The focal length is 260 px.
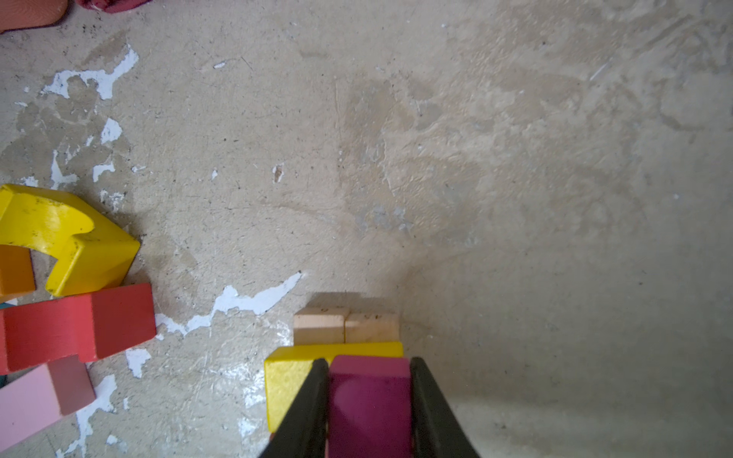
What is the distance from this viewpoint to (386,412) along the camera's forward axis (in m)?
0.086

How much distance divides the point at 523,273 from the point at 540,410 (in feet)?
0.195

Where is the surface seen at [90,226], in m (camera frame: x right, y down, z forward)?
(-0.149, -0.001, 0.139)

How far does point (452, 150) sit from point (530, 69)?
5.3 centimetres

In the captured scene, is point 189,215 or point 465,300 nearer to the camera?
point 465,300

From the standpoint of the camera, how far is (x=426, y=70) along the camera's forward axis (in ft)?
0.439

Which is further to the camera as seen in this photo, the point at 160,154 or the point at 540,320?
the point at 160,154

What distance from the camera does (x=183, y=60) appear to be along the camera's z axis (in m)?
0.152

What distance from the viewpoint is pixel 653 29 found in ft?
0.399

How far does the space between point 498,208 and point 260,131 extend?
0.432ft

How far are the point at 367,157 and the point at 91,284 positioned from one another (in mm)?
157

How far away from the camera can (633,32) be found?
0.123m

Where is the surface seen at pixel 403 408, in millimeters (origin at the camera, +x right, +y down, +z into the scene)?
(12, 56, 86)

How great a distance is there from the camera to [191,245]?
14.6cm

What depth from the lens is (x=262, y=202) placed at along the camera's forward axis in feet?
0.466

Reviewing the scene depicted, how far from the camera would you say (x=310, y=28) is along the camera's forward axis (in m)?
0.143

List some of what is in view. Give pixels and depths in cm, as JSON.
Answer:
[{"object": "magenta block", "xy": [368, 408], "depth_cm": 8.6}]
